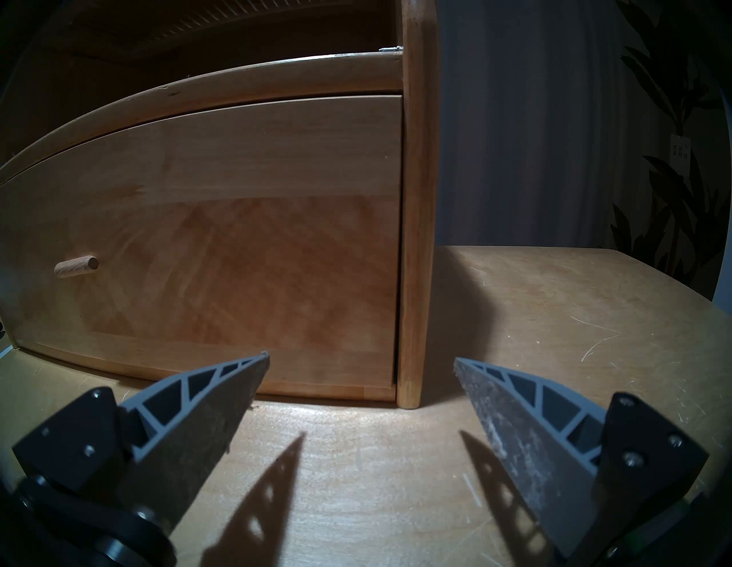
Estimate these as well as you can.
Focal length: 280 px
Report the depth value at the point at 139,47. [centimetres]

26.5cm

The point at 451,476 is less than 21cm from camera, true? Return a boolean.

True

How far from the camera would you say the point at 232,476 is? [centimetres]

11.5cm

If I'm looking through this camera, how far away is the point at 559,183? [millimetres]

873mm

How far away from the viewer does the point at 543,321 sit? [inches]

9.4in

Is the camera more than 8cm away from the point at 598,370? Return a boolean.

True

